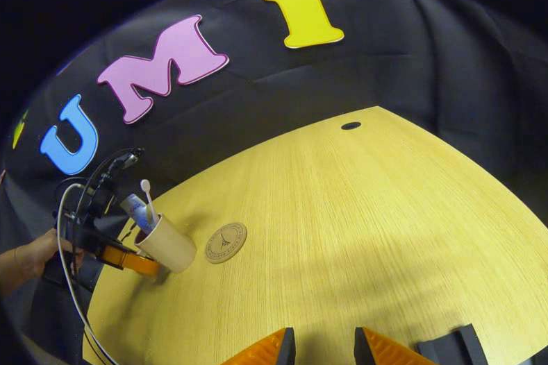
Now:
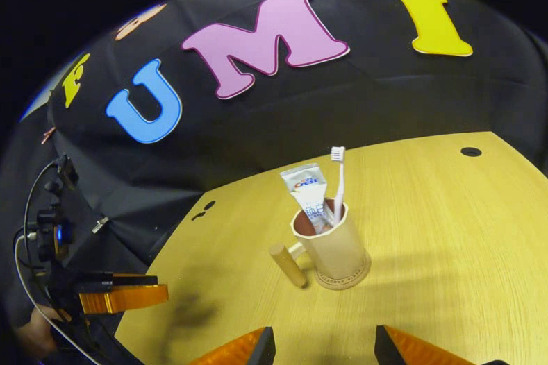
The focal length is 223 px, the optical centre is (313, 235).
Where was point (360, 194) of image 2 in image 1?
[247, 184]
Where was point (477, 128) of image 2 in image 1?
[362, 106]
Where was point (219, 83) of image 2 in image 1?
[124, 110]
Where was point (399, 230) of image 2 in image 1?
[274, 204]
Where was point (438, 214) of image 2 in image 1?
[309, 183]
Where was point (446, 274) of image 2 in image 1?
[313, 229]
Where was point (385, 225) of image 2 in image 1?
[263, 204]
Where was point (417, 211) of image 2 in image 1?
[291, 185]
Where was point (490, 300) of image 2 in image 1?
[359, 242]
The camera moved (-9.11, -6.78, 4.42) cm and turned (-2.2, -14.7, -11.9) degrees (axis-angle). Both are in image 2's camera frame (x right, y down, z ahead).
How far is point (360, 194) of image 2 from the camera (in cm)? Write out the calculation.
Match in image 1: (247, 184)
Lens distortion: too large to triangulate
Depth by eye ≈ 44.4 cm
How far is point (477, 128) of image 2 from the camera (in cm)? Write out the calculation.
Match in image 1: (362, 106)
Lens distortion: too large to triangulate
Depth by eye ≈ 43.9 cm
